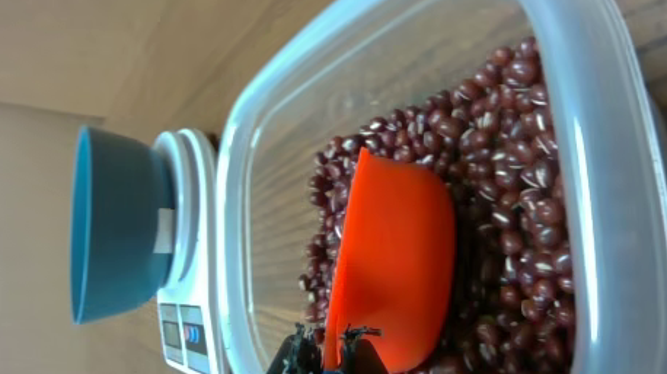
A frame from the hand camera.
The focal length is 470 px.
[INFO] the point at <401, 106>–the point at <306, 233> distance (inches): 5.2
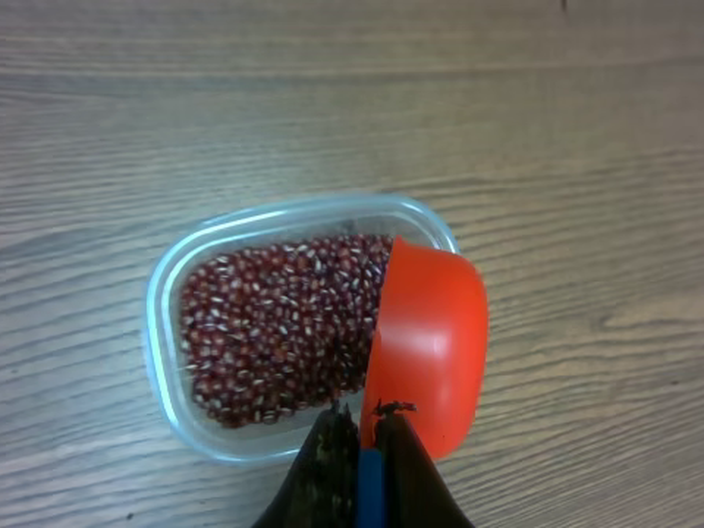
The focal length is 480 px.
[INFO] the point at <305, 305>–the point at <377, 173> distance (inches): 4.5
